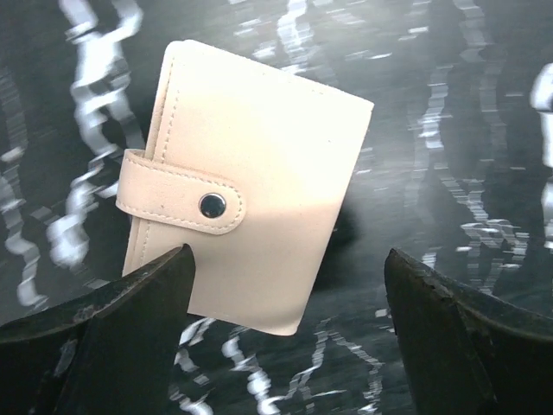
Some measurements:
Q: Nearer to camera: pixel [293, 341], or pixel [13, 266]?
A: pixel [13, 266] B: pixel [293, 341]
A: A
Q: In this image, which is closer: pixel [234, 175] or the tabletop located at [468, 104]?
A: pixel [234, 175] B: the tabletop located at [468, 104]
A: A
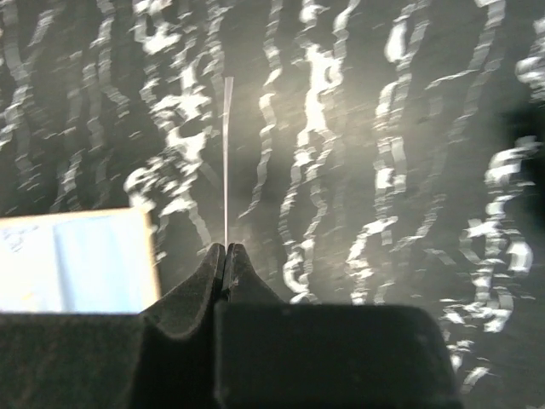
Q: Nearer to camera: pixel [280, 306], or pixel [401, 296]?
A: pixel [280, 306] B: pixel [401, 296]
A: A
